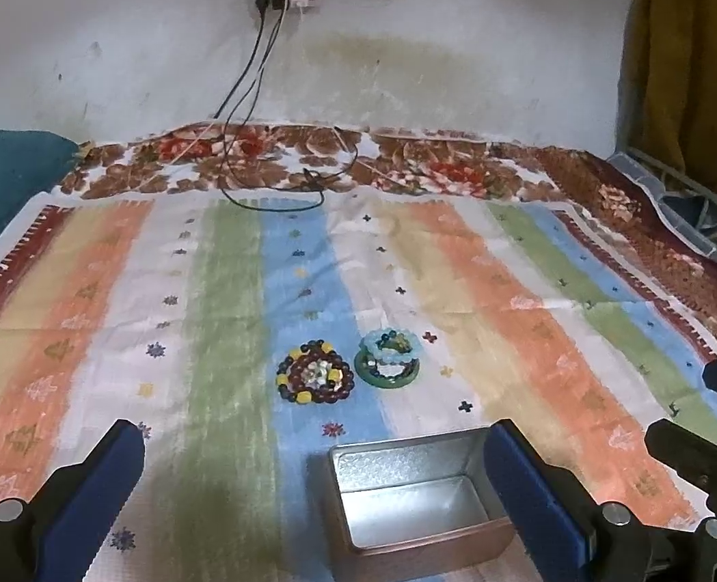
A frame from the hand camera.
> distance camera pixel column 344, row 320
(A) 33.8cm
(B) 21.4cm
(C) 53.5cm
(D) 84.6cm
C
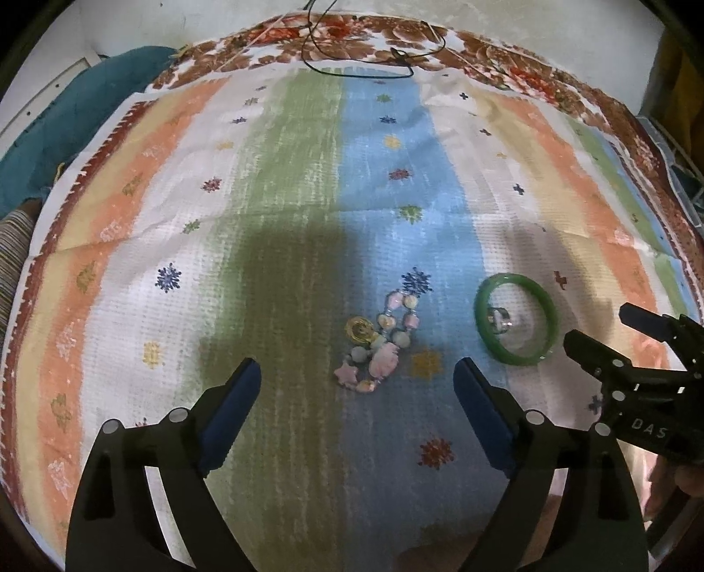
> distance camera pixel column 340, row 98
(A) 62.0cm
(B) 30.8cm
B
